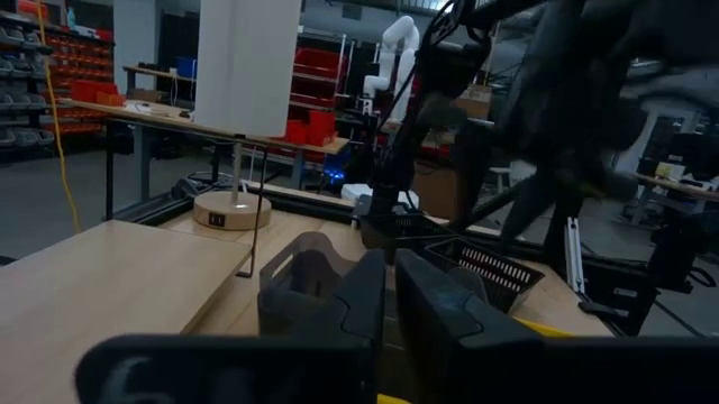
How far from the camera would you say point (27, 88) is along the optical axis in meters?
3.349

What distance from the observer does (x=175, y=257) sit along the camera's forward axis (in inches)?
17.50

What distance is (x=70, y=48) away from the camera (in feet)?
11.560

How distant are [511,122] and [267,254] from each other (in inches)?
16.61

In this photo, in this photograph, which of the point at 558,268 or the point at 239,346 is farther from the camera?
the point at 558,268

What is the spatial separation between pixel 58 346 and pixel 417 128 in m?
0.540

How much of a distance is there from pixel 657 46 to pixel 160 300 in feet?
1.514

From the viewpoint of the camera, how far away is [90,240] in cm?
44.9

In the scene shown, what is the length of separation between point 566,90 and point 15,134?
4.594 meters

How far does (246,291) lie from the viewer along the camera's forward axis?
463 mm

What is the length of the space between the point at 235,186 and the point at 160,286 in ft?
1.071

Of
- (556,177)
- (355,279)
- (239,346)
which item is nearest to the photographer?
(239,346)

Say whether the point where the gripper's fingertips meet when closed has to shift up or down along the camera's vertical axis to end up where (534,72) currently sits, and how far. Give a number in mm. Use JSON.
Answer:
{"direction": "up", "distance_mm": 130}

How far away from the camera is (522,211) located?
12.30 inches

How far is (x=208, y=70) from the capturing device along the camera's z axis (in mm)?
585

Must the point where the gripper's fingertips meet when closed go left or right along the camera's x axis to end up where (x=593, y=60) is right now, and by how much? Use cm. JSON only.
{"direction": "right", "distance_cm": 16.4}

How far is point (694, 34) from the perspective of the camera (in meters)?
0.220

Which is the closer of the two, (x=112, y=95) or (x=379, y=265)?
(x=379, y=265)

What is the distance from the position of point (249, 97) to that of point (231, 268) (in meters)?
0.309

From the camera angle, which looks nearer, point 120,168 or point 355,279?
point 355,279

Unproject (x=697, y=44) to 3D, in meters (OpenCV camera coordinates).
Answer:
(0.205, -0.099, 0.221)

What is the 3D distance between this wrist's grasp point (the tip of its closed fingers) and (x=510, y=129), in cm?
23.9

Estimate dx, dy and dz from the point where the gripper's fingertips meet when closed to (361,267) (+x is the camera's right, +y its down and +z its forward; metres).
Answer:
(-0.010, -0.004, -0.020)

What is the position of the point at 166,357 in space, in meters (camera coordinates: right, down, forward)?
(-0.018, 0.014, 0.034)

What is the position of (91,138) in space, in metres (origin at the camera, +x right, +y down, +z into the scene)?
(-2.989, -0.736, 3.971)

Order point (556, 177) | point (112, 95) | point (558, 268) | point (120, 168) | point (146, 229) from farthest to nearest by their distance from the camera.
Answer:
point (120, 168), point (112, 95), point (558, 268), point (146, 229), point (556, 177)

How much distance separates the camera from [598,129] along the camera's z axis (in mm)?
273
